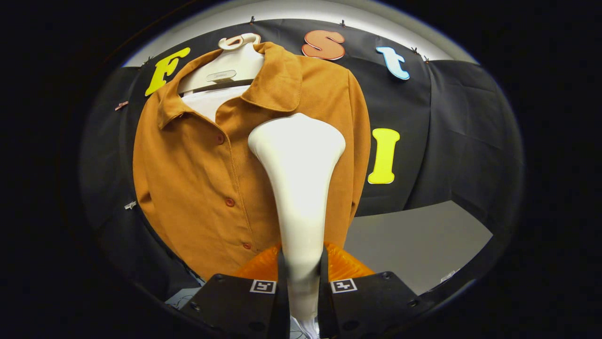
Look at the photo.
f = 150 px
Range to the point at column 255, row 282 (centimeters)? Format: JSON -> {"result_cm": 6}
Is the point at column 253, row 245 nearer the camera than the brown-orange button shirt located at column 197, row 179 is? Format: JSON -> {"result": false}
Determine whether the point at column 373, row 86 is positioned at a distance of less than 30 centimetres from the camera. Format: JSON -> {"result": false}
